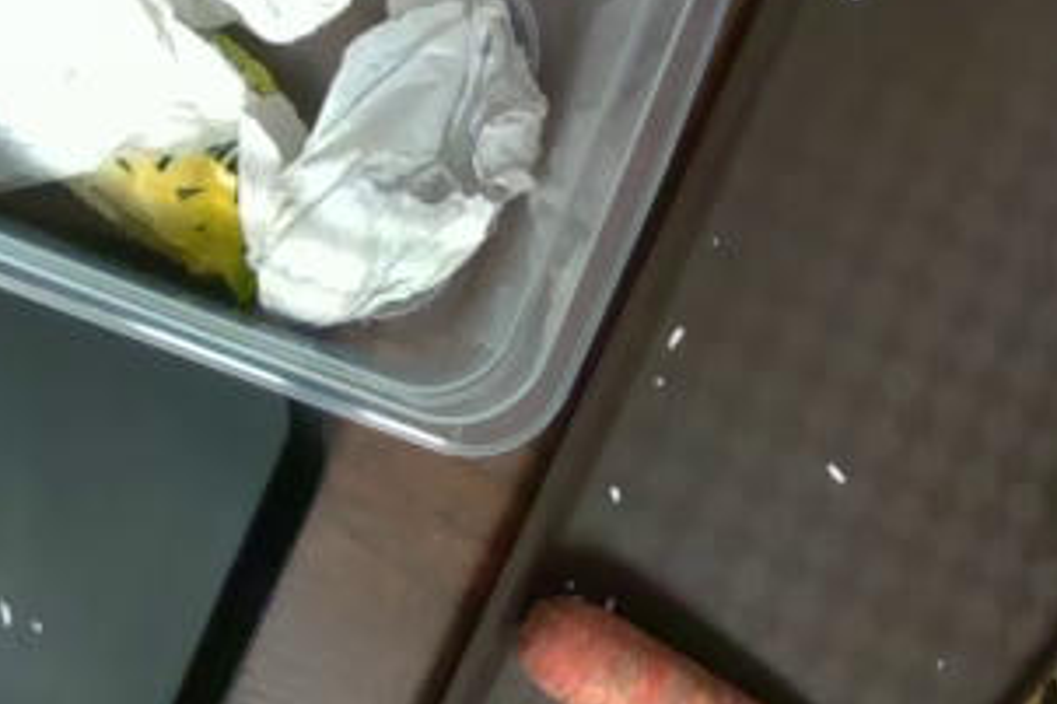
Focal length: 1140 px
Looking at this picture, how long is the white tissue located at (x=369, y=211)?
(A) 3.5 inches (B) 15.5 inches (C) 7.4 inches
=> (A) 3.5 inches
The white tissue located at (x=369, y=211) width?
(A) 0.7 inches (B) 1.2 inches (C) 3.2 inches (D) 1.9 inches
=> (D) 1.9 inches
